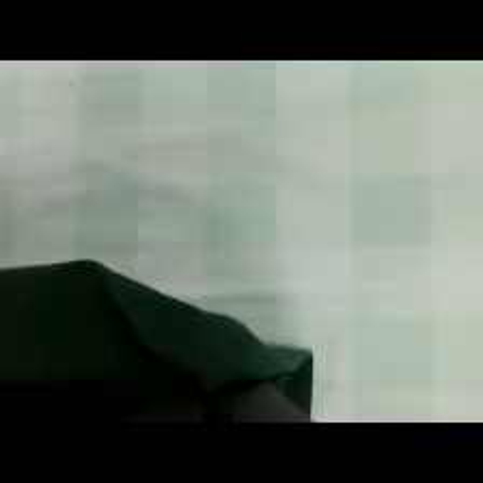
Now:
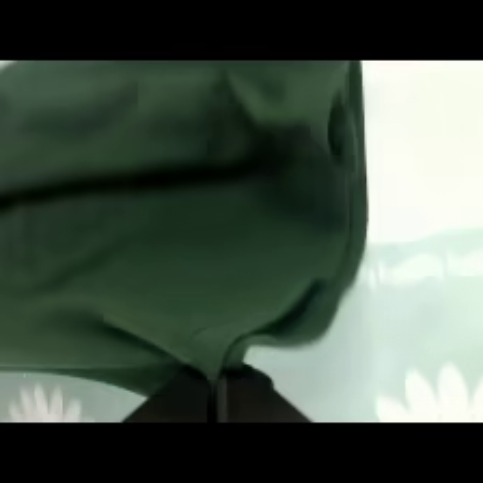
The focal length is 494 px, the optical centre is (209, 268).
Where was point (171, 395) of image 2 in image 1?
on the gripper
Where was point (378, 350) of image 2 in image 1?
out of view
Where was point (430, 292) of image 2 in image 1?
out of view
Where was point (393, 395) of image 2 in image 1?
out of view
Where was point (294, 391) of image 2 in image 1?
out of view
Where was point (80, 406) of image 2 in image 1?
out of view
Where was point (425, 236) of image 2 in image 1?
out of view
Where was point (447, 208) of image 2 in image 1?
out of view
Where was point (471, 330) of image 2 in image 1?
out of view
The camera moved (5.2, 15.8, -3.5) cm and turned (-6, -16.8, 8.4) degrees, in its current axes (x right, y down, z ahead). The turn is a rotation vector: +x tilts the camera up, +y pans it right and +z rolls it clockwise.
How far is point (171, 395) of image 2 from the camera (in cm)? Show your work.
In image 1: it moves with the camera, so can't triangulate
Estimated depth ~ 14.7 cm
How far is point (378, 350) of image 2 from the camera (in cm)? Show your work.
In image 1: out of view, so can't triangulate
Estimated depth ~ 28.9 cm
